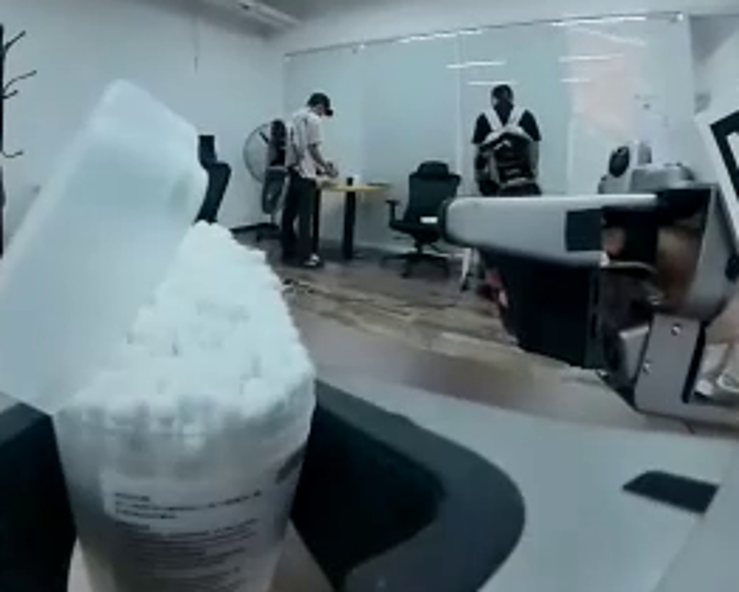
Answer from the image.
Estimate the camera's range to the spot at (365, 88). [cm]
435.1 centimeters.
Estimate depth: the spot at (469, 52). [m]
The camera is 3.927 meters from the spot at (469, 52).
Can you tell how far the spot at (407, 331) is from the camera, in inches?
Depth: 107.9 inches.
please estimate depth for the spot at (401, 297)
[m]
It's 3.289 meters away.
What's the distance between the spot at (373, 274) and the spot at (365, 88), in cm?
Around 206.2 centimeters.
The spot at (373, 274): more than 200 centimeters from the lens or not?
Yes
